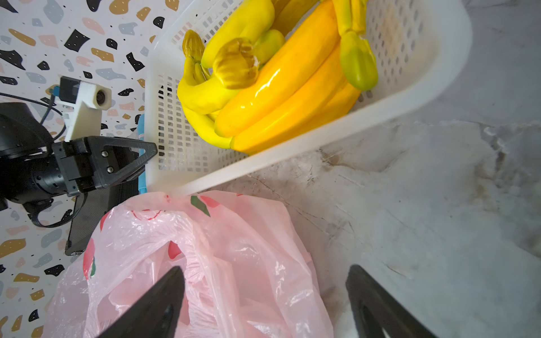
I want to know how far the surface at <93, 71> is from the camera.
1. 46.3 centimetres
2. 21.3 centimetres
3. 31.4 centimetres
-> 1.
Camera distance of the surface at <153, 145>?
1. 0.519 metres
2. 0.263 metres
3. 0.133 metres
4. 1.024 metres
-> 2.
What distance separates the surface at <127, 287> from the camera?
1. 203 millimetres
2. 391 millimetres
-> 1.
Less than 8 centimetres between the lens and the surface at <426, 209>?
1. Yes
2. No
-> 2.
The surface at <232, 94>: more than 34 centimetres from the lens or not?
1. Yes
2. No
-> 2.
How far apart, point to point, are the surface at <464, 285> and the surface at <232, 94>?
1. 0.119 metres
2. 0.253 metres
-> 2.
